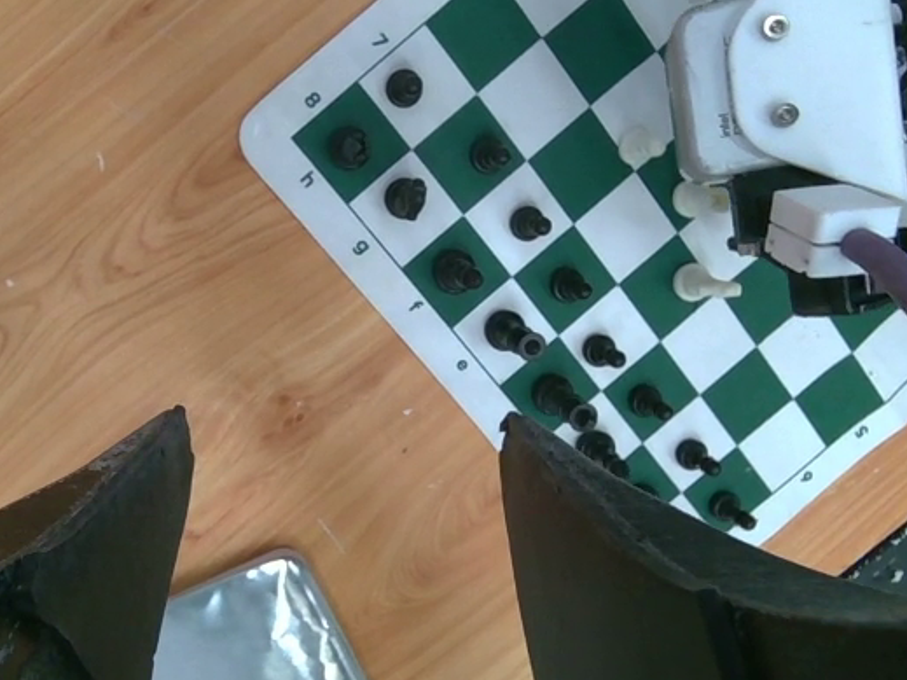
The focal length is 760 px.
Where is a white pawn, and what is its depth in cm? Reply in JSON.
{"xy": [696, 287], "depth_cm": 34.7}
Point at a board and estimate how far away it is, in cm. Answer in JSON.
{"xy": [526, 18], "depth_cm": 32.4}
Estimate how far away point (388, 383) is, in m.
0.352
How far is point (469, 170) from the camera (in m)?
0.334
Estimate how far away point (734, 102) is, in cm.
17.8
